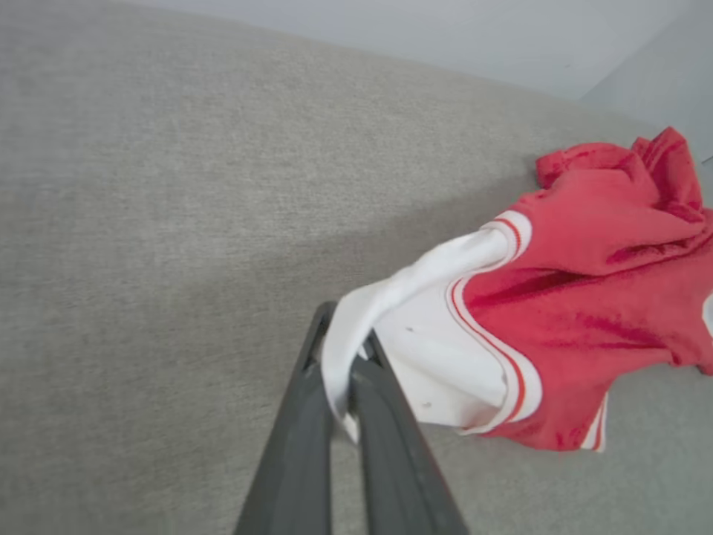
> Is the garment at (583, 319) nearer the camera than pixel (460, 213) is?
Yep
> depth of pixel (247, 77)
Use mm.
228 millimetres
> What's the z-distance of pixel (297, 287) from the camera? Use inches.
7.3 inches
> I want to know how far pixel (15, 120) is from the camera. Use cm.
16.3 centimetres
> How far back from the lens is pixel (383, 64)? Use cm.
29.2 centimetres
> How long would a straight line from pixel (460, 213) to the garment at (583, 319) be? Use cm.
9.7 centimetres
